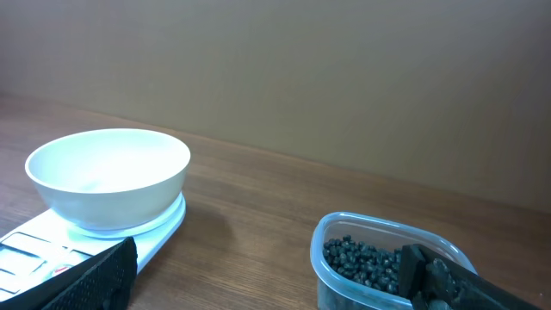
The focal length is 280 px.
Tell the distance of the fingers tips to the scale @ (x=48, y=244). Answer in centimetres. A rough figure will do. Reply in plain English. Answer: The scale @ (x=48, y=244) sits 32 centimetres from the gripper's fingertips.
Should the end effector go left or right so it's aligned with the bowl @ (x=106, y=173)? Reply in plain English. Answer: The bowl @ (x=106, y=173) lies to the gripper's left.
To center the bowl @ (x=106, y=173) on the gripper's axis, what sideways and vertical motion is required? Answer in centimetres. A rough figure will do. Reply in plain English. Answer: To center the bowl @ (x=106, y=173) on the tool axis, the gripper moves 23 centimetres to the left and 11 centimetres down.
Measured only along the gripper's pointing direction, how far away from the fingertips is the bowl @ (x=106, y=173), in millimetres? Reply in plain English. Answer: Ignoring sideways offset, the bowl @ (x=106, y=173) is ahead of the fingertips along the gripper's pointing direction by 266 millimetres.
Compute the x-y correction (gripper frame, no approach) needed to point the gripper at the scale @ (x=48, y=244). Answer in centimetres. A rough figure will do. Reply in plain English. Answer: Aligning the claw with the scale @ (x=48, y=244) in the gripper's own frame takes 24 centimetres to the left and 14 centimetres down.
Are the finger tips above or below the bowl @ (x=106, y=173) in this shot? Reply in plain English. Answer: The finger tips appear below the bowl @ (x=106, y=173) in the shot.
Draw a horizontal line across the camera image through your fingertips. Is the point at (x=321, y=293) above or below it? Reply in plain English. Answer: The point at (x=321, y=293) appears below the fingertips in the camera image.
